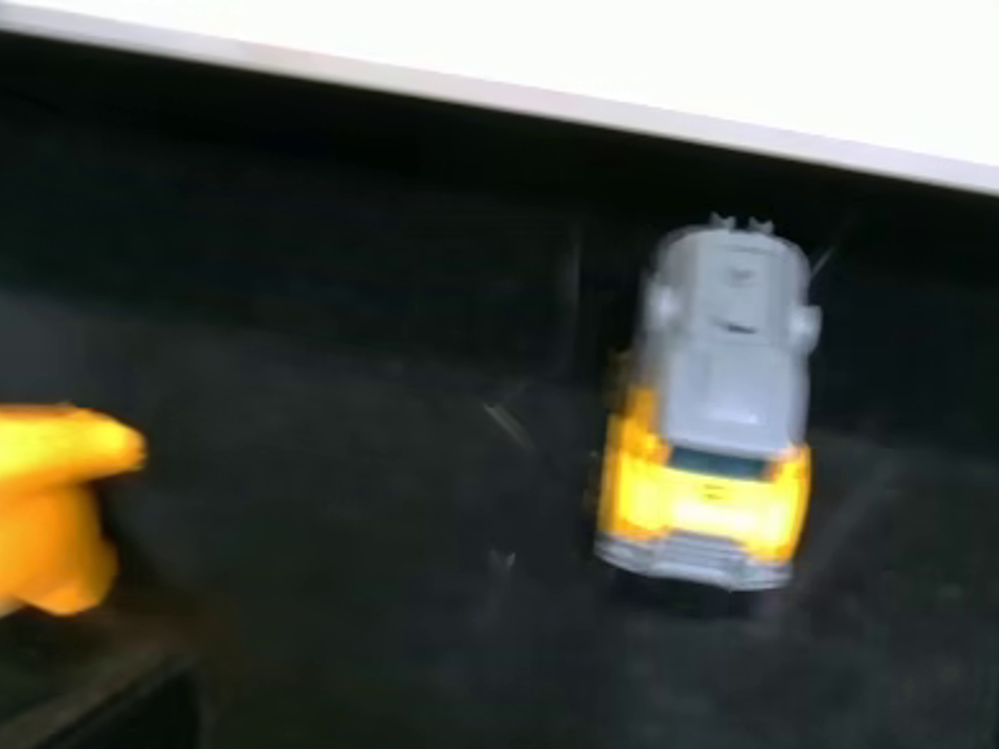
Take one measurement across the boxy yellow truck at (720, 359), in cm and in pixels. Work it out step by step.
Real span ≈ 10.9 cm
Edge pixels: (693, 580), (736, 231)
Apparent span = √((736 - 693)² + (580 - 231)²) = 352 px
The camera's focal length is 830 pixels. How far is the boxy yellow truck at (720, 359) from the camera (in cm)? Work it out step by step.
Depth = focal length · real span / apparent span = 830 · 10.9 / 352 = 25.7 cm
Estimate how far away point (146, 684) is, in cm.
8.9
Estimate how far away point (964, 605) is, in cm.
27.4
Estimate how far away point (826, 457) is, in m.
0.302
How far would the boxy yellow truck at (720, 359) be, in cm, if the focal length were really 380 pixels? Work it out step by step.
Depth = focal length · real span / apparent span = 380 · 10.9 / 352 = 11.8 cm
